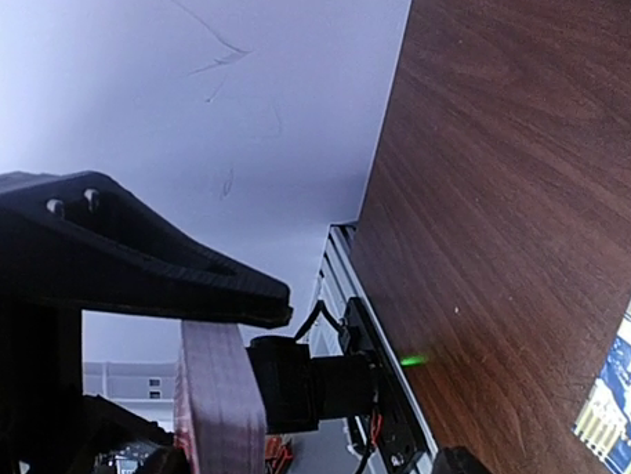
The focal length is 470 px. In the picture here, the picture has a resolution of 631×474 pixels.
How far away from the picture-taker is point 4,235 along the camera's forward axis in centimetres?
8.8

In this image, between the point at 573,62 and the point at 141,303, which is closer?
the point at 141,303

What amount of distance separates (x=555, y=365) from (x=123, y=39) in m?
0.461

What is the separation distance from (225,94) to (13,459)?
41.9cm

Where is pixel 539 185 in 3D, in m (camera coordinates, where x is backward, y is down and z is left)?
(-0.252, -0.029, -0.131)

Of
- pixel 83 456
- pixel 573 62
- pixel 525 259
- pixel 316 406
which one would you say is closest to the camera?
pixel 83 456

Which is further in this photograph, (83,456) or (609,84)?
(609,84)

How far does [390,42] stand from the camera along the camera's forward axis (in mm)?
464

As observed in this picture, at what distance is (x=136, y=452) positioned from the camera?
145mm

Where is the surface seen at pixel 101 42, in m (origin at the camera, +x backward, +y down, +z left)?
(-0.410, -0.195, 0.215)

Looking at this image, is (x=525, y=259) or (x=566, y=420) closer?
(x=566, y=420)

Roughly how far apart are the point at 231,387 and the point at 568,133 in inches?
9.00

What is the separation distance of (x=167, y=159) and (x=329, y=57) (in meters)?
0.210

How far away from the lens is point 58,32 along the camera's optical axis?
0.392 metres

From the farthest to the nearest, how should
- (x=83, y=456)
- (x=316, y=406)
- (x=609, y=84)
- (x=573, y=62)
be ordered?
(x=316, y=406) → (x=573, y=62) → (x=609, y=84) → (x=83, y=456)

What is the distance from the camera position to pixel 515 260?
0.273 m

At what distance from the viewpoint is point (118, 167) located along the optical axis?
495mm

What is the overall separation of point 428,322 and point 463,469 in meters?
0.300

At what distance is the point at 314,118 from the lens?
0.508m

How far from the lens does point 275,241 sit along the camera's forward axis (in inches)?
23.67

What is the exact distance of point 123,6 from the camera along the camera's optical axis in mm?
395

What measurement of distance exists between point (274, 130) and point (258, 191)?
80 millimetres

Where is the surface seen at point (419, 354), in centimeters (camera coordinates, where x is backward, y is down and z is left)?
(-38.6, 10.0, -8.8)
